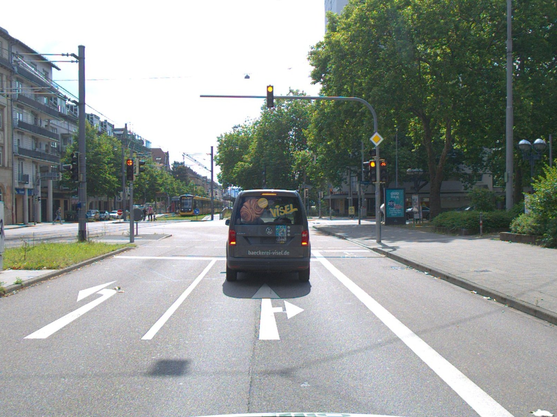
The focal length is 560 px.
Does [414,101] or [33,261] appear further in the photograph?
[414,101]

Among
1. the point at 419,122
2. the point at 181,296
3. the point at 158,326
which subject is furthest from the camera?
the point at 419,122

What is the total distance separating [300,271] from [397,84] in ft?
80.7

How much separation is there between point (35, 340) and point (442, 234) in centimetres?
2114

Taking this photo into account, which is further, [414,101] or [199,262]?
[414,101]

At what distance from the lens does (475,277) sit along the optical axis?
37.1ft

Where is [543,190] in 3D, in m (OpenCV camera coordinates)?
(8.33, -0.52, 17.65)

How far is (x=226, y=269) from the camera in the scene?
13.6 metres

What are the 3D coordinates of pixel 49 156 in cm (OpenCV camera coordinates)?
(-2787, -600, 6840)

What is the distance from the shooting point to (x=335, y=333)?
22.6 feet

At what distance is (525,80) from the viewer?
37.0 m

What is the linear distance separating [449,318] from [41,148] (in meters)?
65.5

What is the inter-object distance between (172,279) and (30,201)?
68884 mm

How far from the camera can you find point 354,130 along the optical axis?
41087 millimetres

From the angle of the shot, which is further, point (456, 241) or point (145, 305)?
point (456, 241)

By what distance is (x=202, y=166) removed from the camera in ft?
209

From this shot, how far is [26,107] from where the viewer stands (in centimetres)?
6181

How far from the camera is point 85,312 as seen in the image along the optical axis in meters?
7.98

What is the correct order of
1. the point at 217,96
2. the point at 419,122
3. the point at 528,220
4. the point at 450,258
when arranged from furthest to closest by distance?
the point at 419,122, the point at 217,96, the point at 528,220, the point at 450,258

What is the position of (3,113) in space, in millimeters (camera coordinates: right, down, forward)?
(-27890, -9173, 56830)

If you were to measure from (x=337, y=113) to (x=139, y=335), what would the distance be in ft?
122

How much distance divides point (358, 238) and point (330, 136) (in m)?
19.6

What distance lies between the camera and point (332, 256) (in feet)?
56.7
